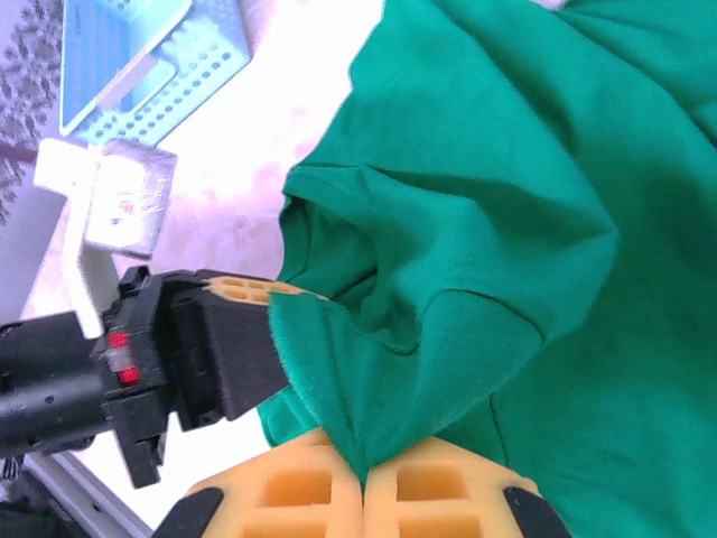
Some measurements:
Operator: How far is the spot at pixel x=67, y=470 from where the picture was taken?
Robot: 43.8cm or so.
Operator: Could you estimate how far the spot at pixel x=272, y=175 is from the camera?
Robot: The spot at pixel x=272, y=175 sits about 38.5cm away.
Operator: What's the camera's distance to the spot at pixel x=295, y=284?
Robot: It's about 32.3cm away.
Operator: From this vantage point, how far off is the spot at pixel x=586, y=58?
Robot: I'd say 20.0cm.
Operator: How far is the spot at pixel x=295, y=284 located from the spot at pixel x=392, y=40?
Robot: 17.6cm or so.
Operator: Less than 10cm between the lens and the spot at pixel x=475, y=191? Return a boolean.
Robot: false
